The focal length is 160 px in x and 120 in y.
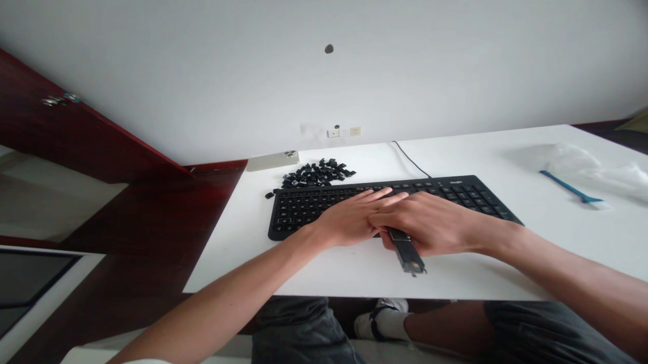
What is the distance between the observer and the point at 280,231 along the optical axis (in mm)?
305

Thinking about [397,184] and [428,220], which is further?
[397,184]

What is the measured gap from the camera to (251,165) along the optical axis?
47.4 cm

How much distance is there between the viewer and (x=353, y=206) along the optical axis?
282 mm

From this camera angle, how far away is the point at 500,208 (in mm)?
286

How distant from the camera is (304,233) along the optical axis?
0.248 m

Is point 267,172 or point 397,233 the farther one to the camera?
point 267,172

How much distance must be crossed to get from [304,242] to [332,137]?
3.967 ft

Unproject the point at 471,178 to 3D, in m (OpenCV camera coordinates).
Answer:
(0.299, -0.009, 0.338)

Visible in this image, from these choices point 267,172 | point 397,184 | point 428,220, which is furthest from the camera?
point 267,172

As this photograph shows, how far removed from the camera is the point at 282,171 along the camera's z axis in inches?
17.26

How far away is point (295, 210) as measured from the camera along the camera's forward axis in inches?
13.15

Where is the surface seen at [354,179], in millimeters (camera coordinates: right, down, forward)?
(73, -9, 392)

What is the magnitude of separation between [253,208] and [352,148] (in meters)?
0.353

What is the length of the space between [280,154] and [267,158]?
44mm

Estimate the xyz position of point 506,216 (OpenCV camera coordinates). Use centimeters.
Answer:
(29.9, 7.5, 27.6)

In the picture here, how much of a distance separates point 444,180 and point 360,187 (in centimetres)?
17.0

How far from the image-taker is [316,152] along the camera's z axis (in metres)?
0.488

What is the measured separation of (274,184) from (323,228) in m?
0.221

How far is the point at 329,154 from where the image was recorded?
0.469 metres

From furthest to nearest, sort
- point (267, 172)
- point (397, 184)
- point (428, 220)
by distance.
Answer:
1. point (267, 172)
2. point (397, 184)
3. point (428, 220)

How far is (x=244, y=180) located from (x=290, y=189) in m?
0.164
